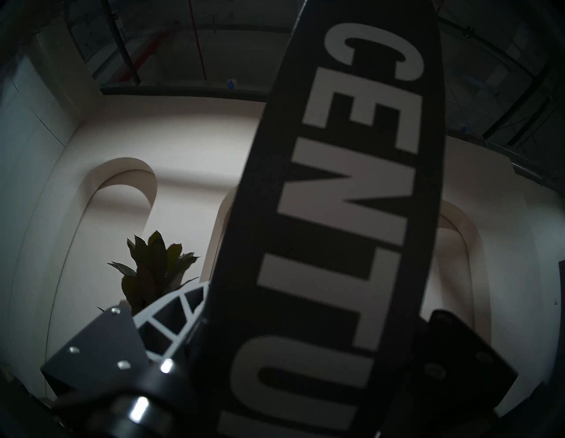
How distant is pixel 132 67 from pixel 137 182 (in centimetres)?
104.3

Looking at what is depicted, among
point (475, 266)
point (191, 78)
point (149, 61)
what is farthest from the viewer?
point (191, 78)

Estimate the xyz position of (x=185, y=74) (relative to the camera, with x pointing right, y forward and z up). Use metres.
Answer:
(-1.707, 3.533, 2.636)

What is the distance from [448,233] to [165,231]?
2257 mm

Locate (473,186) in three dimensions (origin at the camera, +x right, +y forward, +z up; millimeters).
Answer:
(1746, 1682, 307)

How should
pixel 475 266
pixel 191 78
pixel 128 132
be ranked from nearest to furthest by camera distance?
pixel 475 266, pixel 128 132, pixel 191 78

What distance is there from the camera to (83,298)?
1369mm

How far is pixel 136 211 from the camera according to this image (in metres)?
1.673

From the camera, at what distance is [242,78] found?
3501 millimetres

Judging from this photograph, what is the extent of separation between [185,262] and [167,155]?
3.357ft

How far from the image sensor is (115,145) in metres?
1.706

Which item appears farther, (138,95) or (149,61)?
(149,61)

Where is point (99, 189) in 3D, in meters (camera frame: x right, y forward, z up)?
(-1.644, 1.749, 0.276)

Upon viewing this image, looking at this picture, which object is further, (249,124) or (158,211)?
(249,124)

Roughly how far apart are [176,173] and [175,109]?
0.765m

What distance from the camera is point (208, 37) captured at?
2.925 m

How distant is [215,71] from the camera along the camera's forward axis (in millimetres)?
3449

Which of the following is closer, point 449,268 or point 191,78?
point 449,268

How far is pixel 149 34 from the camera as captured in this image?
286.0 centimetres

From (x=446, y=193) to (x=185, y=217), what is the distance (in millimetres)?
2062

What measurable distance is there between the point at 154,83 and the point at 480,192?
3.330 meters

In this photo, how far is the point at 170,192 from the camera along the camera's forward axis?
1.546m

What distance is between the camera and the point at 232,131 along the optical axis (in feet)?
5.917
